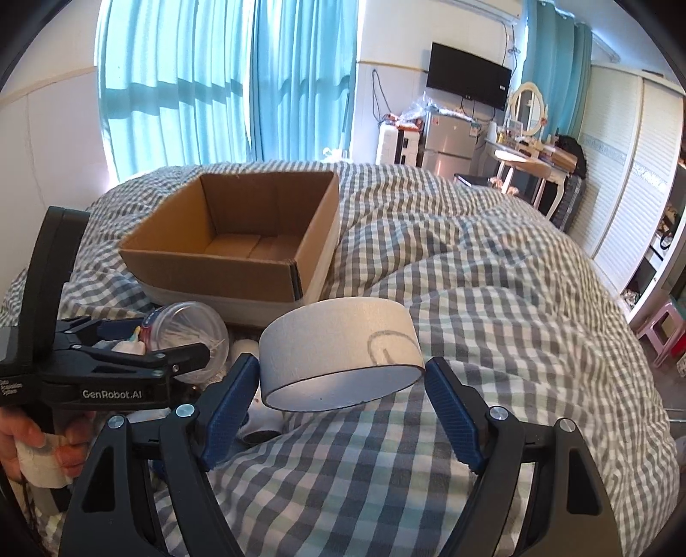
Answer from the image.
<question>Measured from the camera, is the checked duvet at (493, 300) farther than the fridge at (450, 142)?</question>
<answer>No.</answer>
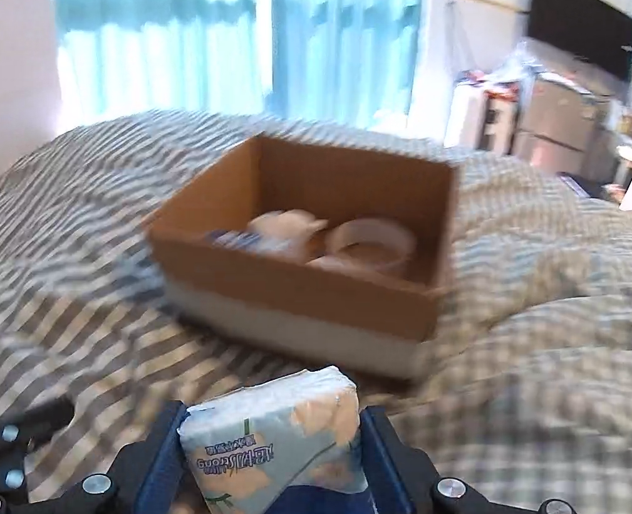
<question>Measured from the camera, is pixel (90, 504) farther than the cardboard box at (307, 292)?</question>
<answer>No.</answer>
